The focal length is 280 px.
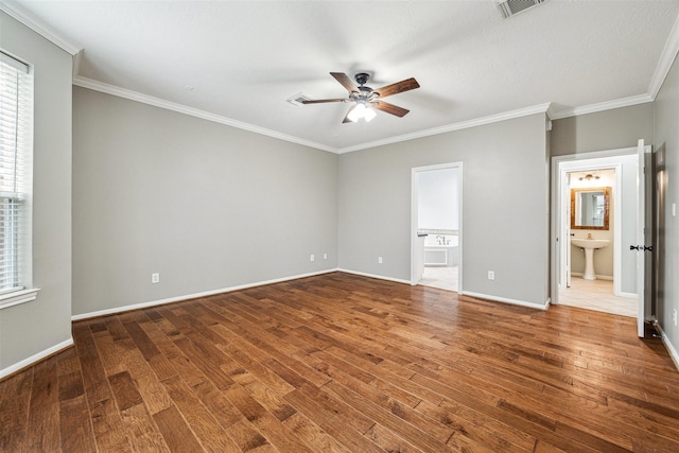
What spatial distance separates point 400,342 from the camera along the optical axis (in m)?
2.75

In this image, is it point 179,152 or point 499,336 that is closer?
point 499,336

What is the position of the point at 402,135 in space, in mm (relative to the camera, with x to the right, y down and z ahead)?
(1137, -1644, 5117)

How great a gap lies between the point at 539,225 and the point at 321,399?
11.7ft

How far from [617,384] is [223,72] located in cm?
436

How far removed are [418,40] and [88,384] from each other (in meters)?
3.66

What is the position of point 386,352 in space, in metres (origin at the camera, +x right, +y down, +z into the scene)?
(0.42, 1.13, 2.53)

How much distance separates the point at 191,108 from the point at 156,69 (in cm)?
105

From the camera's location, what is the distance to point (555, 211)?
4027mm

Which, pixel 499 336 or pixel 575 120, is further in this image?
pixel 575 120

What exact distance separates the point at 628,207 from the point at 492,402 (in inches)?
185

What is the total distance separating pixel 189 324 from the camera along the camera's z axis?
10.4 ft

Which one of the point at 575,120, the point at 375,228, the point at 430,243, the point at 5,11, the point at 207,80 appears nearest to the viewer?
the point at 5,11

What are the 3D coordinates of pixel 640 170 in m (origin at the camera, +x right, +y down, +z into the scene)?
(3.08, -0.58, 2.91)

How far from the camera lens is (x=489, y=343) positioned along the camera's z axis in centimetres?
274

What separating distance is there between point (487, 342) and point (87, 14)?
171 inches

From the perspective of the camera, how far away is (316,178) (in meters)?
5.84

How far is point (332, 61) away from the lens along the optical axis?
2.70 m

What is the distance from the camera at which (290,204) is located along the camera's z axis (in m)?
5.35

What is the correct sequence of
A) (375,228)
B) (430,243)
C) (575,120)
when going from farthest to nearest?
1. (430,243)
2. (375,228)
3. (575,120)

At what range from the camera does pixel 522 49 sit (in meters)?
2.51

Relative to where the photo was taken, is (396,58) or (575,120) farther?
(575,120)

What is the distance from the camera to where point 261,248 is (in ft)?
16.0
